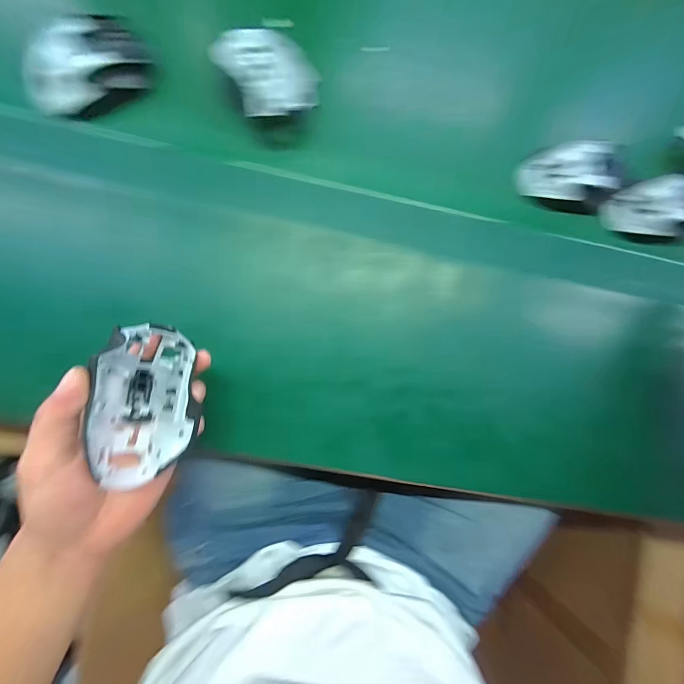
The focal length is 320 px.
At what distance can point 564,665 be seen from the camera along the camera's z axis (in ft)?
1.61

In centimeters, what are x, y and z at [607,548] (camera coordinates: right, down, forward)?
(40.8, 31.7, 48.8)

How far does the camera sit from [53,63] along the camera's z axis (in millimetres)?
301

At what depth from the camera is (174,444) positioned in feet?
0.84

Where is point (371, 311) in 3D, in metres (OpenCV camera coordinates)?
(0.032, -0.034, 0.350)

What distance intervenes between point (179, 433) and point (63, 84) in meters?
0.35

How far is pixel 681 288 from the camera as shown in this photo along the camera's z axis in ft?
1.20

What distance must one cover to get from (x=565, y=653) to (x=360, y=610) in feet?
1.51

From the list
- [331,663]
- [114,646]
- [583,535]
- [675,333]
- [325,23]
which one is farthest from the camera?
[325,23]

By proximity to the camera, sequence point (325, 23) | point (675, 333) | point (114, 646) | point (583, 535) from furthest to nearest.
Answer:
point (325, 23)
point (583, 535)
point (114, 646)
point (675, 333)

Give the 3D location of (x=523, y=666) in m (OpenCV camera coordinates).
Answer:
(0.299, 0.535, 0.524)

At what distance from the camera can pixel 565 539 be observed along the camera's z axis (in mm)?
531

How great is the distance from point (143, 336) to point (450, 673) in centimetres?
37.5

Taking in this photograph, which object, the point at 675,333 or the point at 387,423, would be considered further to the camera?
the point at 675,333

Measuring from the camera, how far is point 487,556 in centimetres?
39.9

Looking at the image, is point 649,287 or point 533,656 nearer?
point 649,287

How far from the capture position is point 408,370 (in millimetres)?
340

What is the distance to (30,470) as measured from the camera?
19.8 cm

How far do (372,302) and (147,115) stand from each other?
331mm

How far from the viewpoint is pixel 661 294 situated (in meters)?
0.38

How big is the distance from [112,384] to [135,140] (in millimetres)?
309

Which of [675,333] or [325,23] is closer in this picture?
[675,333]

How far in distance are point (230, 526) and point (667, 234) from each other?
1.997 feet
